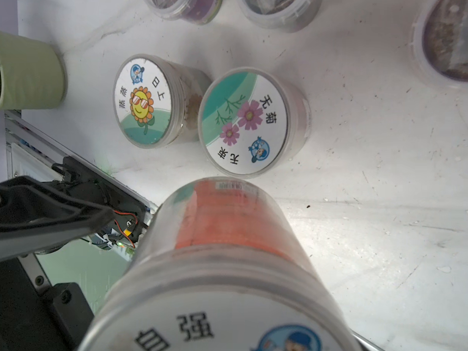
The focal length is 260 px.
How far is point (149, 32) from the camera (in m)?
0.33
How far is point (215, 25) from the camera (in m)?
0.29
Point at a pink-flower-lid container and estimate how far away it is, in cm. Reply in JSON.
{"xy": [254, 127], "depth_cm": 20.4}
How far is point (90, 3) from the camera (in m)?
0.36
